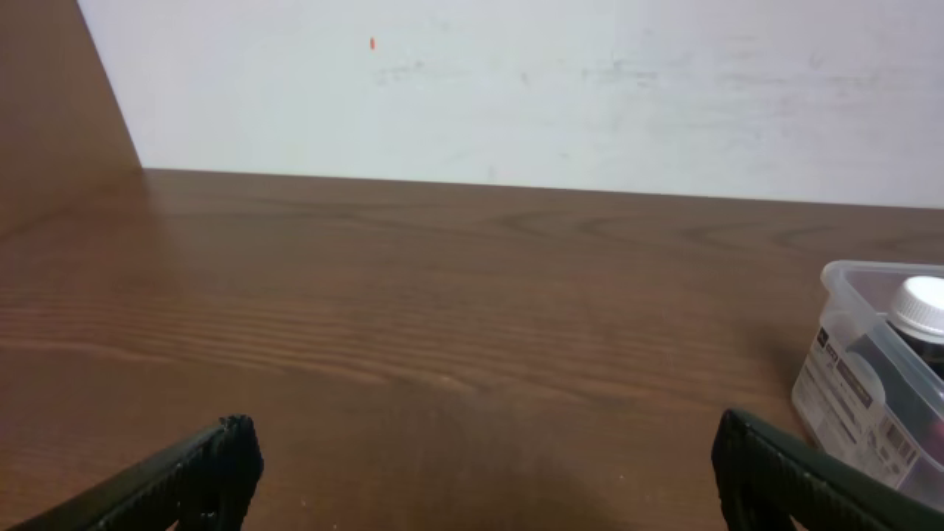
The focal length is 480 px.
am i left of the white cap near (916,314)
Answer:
Yes
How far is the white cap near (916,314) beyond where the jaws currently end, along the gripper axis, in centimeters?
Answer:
12.4 centimeters
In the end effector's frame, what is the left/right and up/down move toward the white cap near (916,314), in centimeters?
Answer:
Right: 21.2 centimeters and down: 4.9 centimeters
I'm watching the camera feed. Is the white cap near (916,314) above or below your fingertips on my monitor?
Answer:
Above
